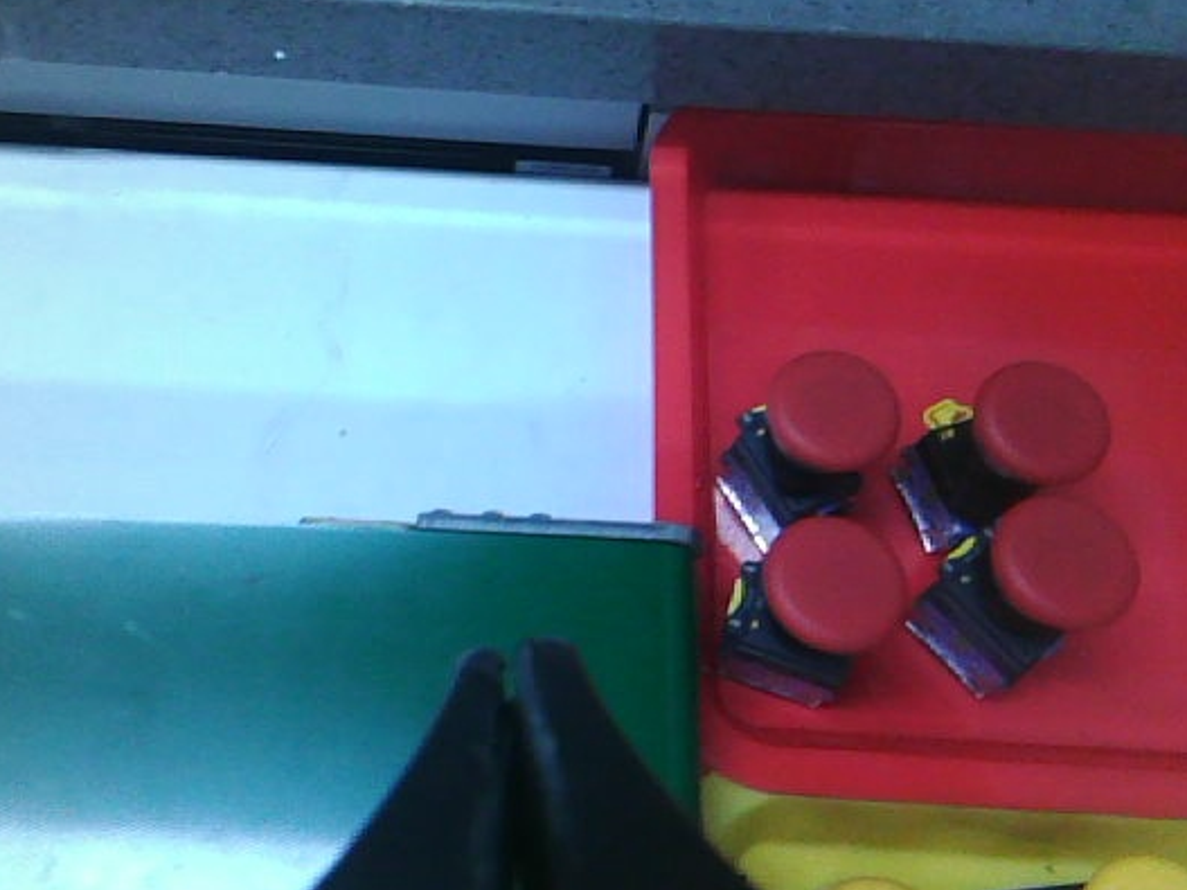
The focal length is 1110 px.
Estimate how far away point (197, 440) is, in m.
0.39
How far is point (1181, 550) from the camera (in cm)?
37.8
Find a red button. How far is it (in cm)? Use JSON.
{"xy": [834, 413], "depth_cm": 31.5}
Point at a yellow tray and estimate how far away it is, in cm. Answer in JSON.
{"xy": [798, 846], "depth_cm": 33.3}
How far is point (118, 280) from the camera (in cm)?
41.9
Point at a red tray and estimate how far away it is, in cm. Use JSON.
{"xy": [949, 253], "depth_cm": 42.7}
